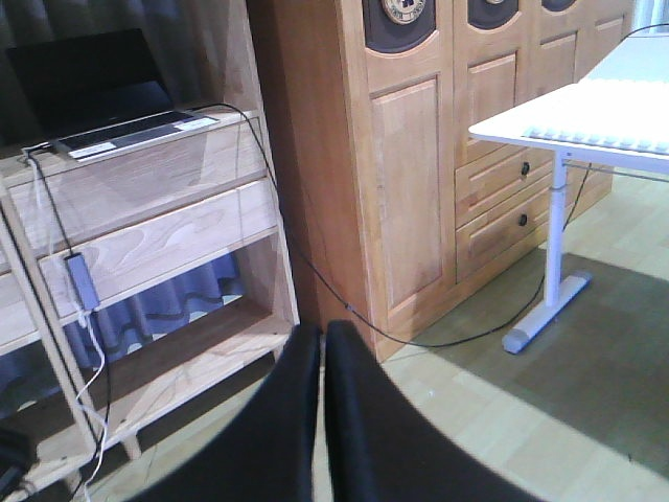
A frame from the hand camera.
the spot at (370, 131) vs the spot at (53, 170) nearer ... spot at (53, 170)
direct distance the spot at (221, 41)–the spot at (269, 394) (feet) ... 4.2
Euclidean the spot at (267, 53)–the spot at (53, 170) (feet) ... 2.0
